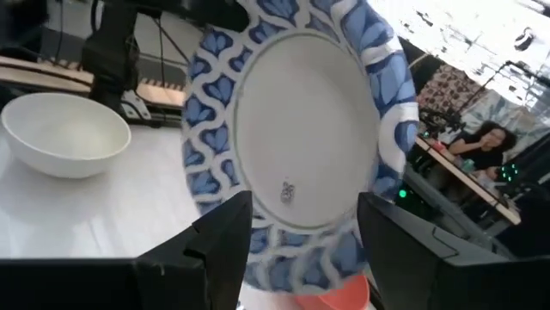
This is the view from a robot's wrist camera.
Query: At which pixel can you see the cream bowl, and how far away, in meters?
Result: (64, 138), 0.45 meters
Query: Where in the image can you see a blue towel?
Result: not in this picture
